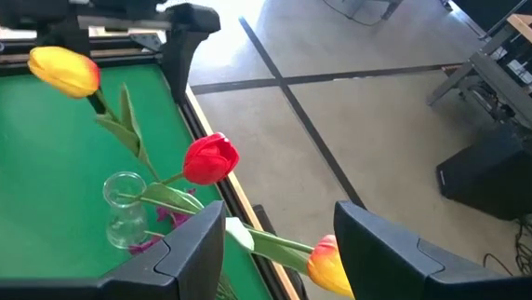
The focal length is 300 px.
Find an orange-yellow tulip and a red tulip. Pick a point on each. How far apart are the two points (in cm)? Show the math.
Orange-yellow tulip: pixel (62, 68), depth ≈ 22.7 cm
Red tulip: pixel (211, 158), depth ≈ 20.4 cm
Offset in the image plane ≈ 13.6 cm
Depth offset = 22.7 - 20.4 = 2.3 cm
Straight-line distance = sqrt(offset in the image plane^2 + depth offset^2) = sqrt(13.6^2 + 2.3^2) = 13.8 cm
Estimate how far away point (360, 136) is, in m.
2.062
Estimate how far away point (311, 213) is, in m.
1.593
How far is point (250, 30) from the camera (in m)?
2.292
